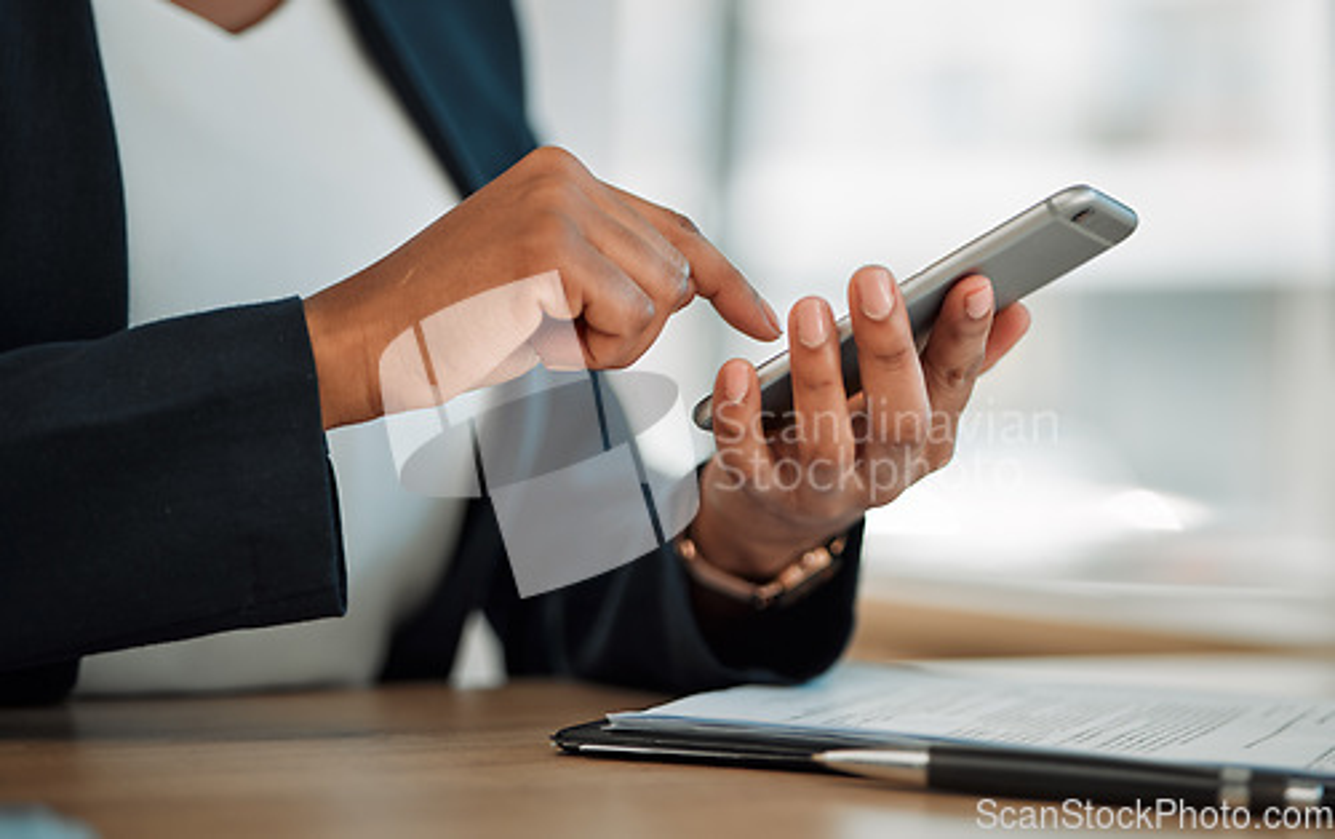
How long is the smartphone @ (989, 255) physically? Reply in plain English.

Roughly 138 millimeters at its longest.

